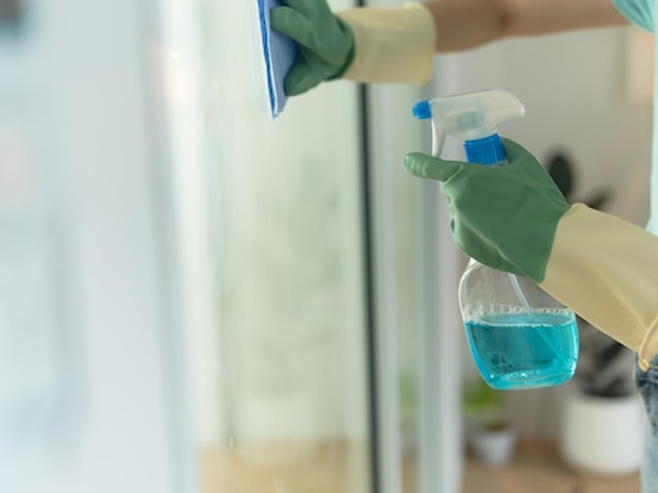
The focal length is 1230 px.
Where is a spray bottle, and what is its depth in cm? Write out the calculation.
Position in the image: (492, 294)
Endpoints: (461, 96), (531, 387)
Size in pixels = sqrt((531 - 461)**2 + (387 - 96)**2) = 299 px
Actual size ~ 27.5 cm
Distance from the camera = focal length * actual size / size in pixels = 1230 * 27.5 / 299 = 113.1 cm
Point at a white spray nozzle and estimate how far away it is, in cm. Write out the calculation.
Position in the image: (468, 115)
Endpoints: (415, 116), (523, 106)
Size in pixels = sqrt((523 - 415)**2 + (116 - 106)**2) = 108 px
Actual size ~ 9.5 cm
Distance from the camera = focal length * actual size / size in pixels = 1230 * 9.5 / 108 = 108.2 cm
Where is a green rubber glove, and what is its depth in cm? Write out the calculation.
Position in the image: (499, 208)
Endpoints: (415, 153), (551, 249)
Size in pixels = sqrt((551 - 415)**2 + (249 - 153)**2) = 166 px
Actual size ~ 13.8 cm
Distance from the camera = focal length * actual size / size in pixels = 1230 * 13.8 / 166 = 102.3 cm
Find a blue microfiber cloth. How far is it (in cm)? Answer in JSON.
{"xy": [270, 37], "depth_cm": 120.1}
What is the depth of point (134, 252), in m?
1.113
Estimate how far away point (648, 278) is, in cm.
101.0
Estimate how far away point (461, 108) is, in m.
1.082
